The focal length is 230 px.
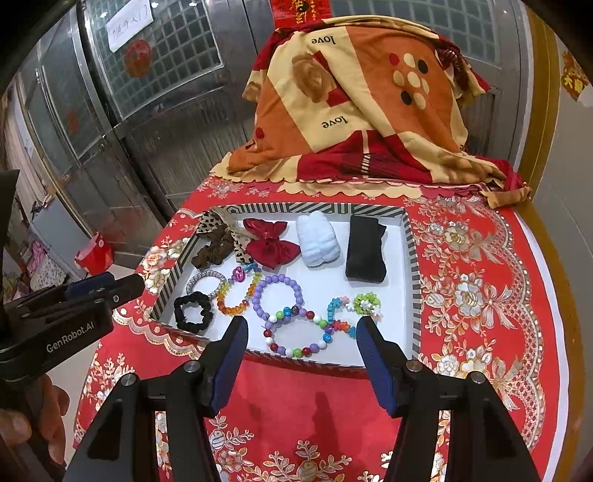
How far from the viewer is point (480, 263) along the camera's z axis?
263 millimetres

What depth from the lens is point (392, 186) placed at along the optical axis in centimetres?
39.5

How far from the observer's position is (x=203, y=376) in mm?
72

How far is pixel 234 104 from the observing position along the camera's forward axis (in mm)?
609

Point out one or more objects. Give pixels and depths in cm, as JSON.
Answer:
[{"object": "striped-rim tray", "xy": [408, 238], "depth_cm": 28.2}, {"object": "red floral tablecloth", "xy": [482, 297], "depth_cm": 23.1}]

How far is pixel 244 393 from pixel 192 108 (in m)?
0.888

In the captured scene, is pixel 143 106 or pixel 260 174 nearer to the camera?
pixel 260 174

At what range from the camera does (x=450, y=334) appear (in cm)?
21.7

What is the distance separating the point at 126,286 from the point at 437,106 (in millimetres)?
627

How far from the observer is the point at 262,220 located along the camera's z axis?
361 mm

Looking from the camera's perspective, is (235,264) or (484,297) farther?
(235,264)

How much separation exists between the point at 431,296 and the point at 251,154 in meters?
0.502

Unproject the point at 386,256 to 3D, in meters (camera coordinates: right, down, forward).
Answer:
(0.120, -0.010, 0.301)

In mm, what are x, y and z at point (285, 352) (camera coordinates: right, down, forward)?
(-15, 99, 243)

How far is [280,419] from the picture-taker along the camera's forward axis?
0.198 meters

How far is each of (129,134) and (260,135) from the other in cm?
84.7

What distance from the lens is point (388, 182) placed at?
1.314 feet

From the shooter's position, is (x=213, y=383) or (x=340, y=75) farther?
(x=340, y=75)
